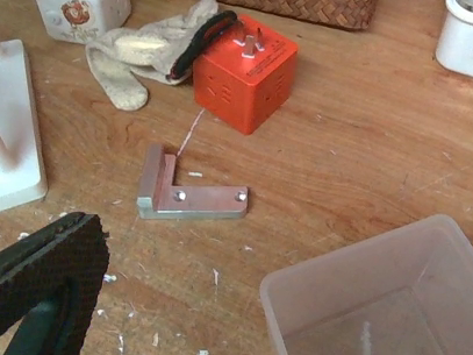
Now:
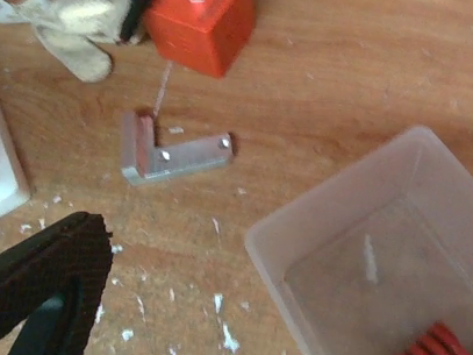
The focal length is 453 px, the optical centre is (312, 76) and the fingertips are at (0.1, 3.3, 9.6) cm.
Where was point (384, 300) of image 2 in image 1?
out of view
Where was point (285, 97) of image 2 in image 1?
[306, 166]
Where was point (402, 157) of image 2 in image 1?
[420, 243]
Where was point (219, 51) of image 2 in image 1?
[255, 108]
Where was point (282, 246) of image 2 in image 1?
[288, 307]
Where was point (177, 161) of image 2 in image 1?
[191, 203]
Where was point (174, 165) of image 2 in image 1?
[188, 207]
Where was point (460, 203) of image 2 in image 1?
out of view
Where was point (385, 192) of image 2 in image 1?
[393, 279]
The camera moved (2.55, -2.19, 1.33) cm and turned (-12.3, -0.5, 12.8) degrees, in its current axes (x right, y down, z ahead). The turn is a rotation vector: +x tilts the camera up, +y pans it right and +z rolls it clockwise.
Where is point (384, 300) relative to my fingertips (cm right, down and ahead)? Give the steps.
Match in image 1: out of view, so can't triangulate
Depth by eye ≈ 25.2 cm
Right of the camera = (x - centre x) · depth / focal length = (384 - 312) · 25.2 / 453 = 4.0 cm
Down from the camera = (y - centre y) · depth / focal length = (300 - 76) · 25.2 / 453 = 12.5 cm
From the fingertips = (right, down, depth) - fingertips = (4.0, 12.5, 25.2) - (0.1, 3.3, 9.6) = (3.9, 9.2, 15.6) cm
Between the fingers? no
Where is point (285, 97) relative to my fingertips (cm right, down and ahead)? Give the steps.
Match in image 1: (306, 166)
Lens distortion: small
Corrected for the turn = (306, 166) rotated by (12.3, 0.5, -12.8) degrees = (319, 67)
Disparity in x = 319 - 285 = 34 px
Pixels from centre = 319 - 312 = 7 px
Depth = (focal length · move right - pixels from centre · move ahead) / disparity = (453 · 2.55 - 7 · 1.33) / 34 = (1155.15 - 9.31) / 34 = 1145.84 / 34 = 33.7 cm
Right of the camera = (x - centre x) · depth / focal length = (285 - 312) · 33.7 / 453 = -2.0 cm
Down from the camera = (y - centre y) · depth / focal length = (97 - 76) · 33.7 / 453 = 1.6 cm
From the fingertips = (right, down, depth) - fingertips = (-2.0, 1.6, 33.7) - (0.1, 3.3, 9.6) = (-2.1, -1.7, 24.1) cm
Between the fingers? no
